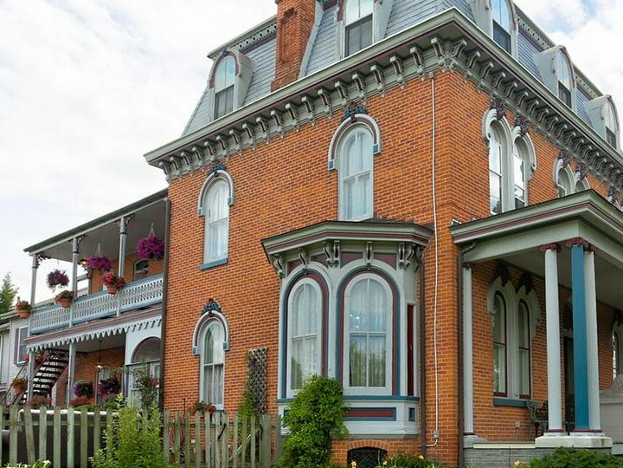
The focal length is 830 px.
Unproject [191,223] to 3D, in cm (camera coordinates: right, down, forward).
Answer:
(-278, -26, 1992)

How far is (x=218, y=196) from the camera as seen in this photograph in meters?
19.5

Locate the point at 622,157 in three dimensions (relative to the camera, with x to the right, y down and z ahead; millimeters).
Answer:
(8003, -1974, 20744)

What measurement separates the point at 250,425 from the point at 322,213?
4.45 meters

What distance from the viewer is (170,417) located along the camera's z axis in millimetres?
13072

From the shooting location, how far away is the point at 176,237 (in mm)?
20267

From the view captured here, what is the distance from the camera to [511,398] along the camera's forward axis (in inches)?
587

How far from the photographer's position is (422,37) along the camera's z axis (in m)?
14.6

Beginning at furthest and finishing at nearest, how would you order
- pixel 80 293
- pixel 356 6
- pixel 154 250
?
pixel 80 293 > pixel 154 250 > pixel 356 6

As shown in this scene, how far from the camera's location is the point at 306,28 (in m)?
18.3

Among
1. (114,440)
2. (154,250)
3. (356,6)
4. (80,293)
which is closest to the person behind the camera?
(114,440)

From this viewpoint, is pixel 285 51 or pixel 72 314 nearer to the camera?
pixel 285 51

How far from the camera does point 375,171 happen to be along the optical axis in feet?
51.0

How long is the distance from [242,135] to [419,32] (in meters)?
5.62

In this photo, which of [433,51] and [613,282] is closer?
[433,51]

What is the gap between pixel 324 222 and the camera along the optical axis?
14.3 metres

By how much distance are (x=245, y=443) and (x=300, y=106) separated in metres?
6.97

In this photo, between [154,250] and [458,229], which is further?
[154,250]

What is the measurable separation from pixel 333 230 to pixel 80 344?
12.4 m

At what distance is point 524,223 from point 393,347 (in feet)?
9.90

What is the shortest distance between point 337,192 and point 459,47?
12.1ft

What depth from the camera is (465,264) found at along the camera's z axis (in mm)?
14196

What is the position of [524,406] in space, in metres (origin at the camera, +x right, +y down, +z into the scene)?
(3.96, 3.21, 15.19)
